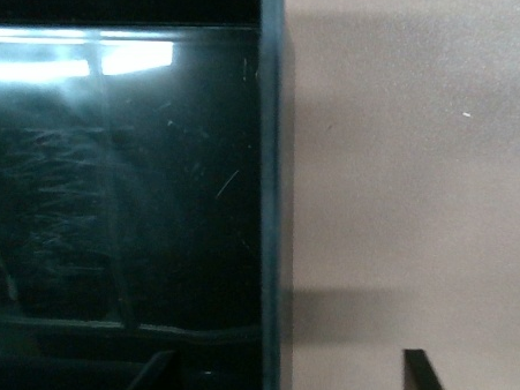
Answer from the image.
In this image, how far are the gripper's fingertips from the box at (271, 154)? roughly 4.0 in
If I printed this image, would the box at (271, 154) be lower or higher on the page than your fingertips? higher
